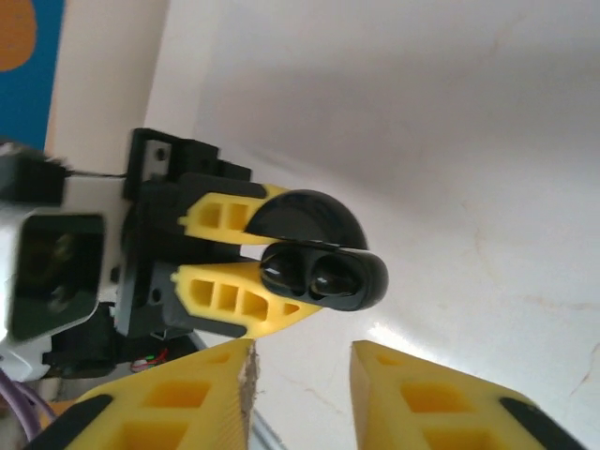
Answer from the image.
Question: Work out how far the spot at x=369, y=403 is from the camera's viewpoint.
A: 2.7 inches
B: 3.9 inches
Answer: A: 2.7 inches

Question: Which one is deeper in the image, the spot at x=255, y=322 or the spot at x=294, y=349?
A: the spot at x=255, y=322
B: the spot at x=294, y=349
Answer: B: the spot at x=294, y=349

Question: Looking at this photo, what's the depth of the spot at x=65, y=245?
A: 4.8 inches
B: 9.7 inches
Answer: A: 4.8 inches

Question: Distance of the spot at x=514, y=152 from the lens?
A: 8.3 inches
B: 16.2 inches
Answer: A: 8.3 inches

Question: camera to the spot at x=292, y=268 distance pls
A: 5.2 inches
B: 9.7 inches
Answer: A: 5.2 inches

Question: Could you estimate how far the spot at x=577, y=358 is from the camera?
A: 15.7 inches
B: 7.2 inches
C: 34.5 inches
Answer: B: 7.2 inches

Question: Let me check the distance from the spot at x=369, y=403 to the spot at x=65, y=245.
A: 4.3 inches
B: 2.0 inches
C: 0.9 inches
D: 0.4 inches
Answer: A: 4.3 inches

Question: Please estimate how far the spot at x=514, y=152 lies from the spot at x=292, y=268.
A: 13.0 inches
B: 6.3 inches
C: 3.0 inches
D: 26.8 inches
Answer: B: 6.3 inches

